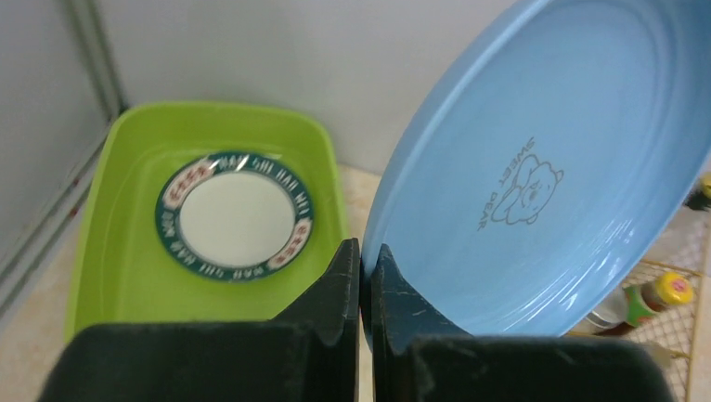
The point at column 700, row 262 — depth?
A. 9.9 cm
B. 16.2 cm
C. 26.4 cm
D. 43.0 cm
Answer: D.
Which is at less depth: the point at column 32, row 121 or the point at column 579, row 78?
A. the point at column 579, row 78
B. the point at column 32, row 121
Answer: A.
Work out whether the point at column 268, row 305 or the point at column 622, row 155 is the more distant one.
A. the point at column 622, row 155
B. the point at column 268, row 305
Answer: B.
Range to the point at column 204, row 114?
A. 186.1 cm
B. 101.7 cm
C. 55.6 cm
Answer: C.
Say the depth of the point at column 62, row 167.
A. 111.8 cm
B. 55.5 cm
Answer: B.
How far does the point at column 700, row 262 sit from the point at column 268, row 305?
A. 102.9 cm
B. 49.7 cm
Answer: B.
